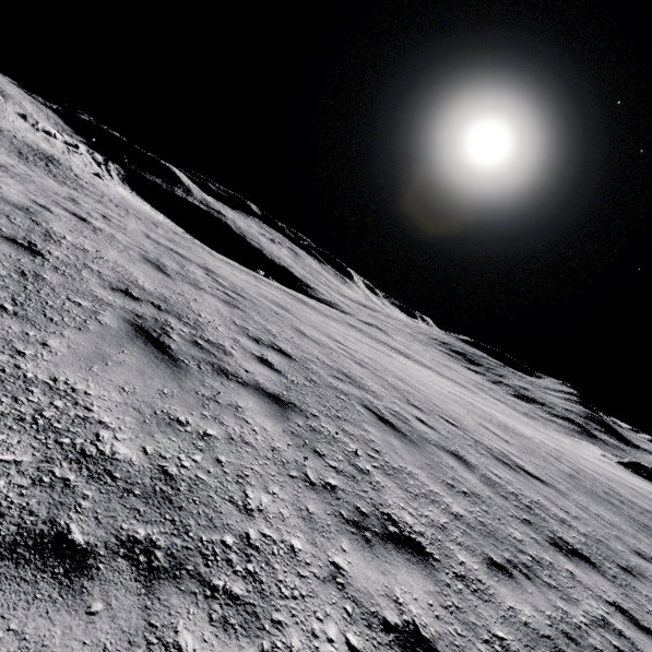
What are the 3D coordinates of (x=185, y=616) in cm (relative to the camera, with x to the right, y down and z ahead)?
(-70, 144, 172)

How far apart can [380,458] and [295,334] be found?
4.79m

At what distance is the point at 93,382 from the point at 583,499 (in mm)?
11840

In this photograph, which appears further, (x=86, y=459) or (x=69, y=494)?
(x=86, y=459)

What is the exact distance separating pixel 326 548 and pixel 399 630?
2.22 feet

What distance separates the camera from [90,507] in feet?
6.40

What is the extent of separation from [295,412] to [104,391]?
2.32m

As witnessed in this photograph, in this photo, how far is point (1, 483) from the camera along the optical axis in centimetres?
181

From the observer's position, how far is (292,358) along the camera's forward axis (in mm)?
6738

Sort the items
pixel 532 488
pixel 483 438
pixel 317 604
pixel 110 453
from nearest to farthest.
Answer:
1. pixel 317 604
2. pixel 110 453
3. pixel 532 488
4. pixel 483 438

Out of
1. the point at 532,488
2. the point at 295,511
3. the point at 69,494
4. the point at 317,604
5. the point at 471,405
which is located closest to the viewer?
the point at 69,494

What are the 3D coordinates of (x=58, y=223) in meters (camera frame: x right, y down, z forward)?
(-5.00, -1.91, 6.46)

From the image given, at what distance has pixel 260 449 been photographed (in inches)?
134

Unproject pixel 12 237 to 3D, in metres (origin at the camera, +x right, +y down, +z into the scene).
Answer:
(-4.23, -1.19, 4.65)

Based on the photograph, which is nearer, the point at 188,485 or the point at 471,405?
the point at 188,485

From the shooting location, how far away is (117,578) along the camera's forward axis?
5.59 feet

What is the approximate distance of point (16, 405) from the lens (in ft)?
7.54

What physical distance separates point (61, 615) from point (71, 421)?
1305 millimetres

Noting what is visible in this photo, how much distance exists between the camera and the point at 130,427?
2.69 m

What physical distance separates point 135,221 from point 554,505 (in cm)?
4420

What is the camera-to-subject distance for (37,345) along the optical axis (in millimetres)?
2964

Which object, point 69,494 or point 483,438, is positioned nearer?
point 69,494

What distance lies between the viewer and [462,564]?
11.4 ft
